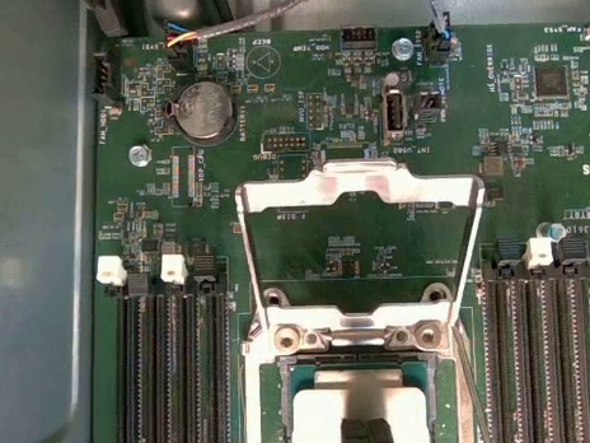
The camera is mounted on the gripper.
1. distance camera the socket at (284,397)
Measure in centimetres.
16.7 centimetres
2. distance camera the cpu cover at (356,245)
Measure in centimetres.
17.2 centimetres
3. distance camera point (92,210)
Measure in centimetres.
18.1 centimetres
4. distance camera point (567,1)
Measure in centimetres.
18.7 centimetres
